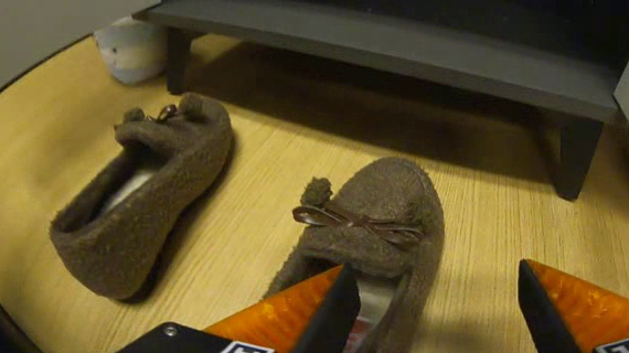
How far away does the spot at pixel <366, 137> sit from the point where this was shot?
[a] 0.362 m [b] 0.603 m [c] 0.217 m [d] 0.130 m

a

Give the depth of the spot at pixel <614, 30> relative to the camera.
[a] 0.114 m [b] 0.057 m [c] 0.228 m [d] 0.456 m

c

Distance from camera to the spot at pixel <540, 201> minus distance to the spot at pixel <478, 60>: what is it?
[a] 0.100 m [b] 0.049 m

b

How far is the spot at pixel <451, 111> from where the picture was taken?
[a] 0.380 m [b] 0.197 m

a

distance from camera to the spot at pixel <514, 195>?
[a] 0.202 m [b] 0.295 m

b

